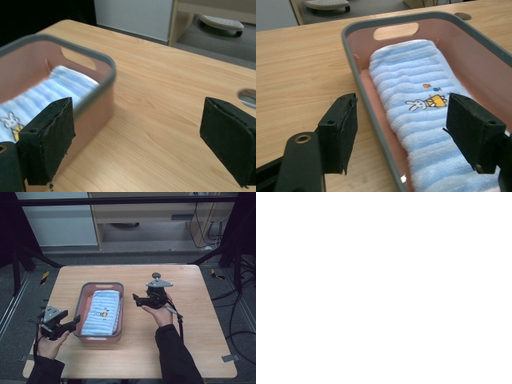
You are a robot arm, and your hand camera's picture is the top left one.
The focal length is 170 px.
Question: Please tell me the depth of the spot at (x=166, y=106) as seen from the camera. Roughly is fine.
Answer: about 288mm

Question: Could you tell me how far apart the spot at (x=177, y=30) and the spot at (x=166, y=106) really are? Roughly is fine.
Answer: about 1341mm

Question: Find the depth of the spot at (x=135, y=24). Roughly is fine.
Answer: about 1455mm

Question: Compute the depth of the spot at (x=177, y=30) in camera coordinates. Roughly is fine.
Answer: about 1454mm

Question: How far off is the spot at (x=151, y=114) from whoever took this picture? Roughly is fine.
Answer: about 278mm

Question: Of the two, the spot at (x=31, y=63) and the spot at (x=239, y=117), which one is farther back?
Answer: the spot at (x=31, y=63)

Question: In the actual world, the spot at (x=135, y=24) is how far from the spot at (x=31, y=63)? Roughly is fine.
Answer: about 1287mm

